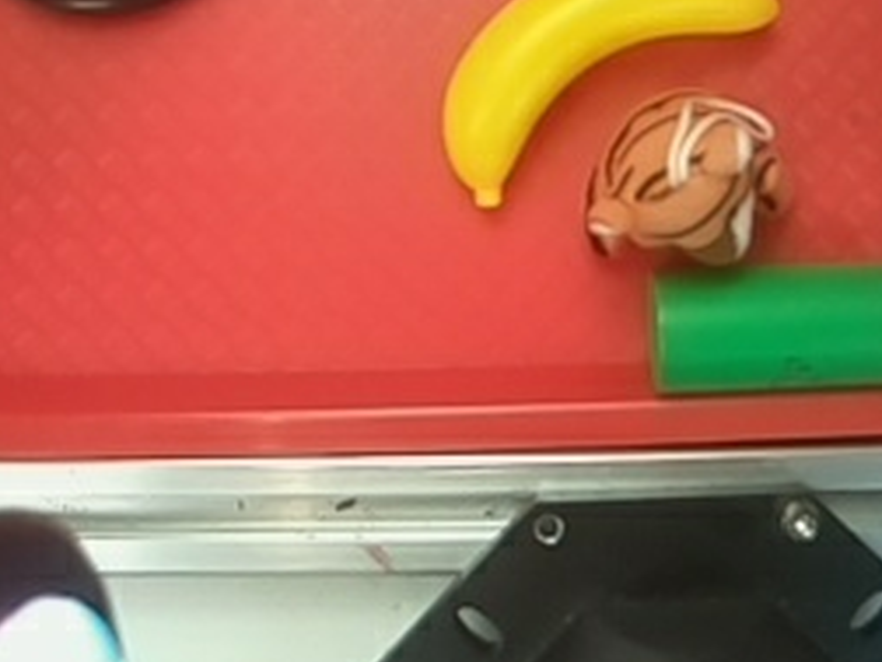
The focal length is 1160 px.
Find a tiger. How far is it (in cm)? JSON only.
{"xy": [687, 180], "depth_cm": 24.4}
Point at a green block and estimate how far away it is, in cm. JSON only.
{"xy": [785, 323], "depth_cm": 26.8}
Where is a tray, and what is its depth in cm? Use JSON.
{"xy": [211, 331], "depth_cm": 28.9}
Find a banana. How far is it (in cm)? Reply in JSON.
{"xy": [586, 50], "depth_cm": 27.7}
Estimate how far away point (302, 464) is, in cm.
28.4
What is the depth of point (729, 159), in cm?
24.2
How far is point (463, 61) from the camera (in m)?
0.281
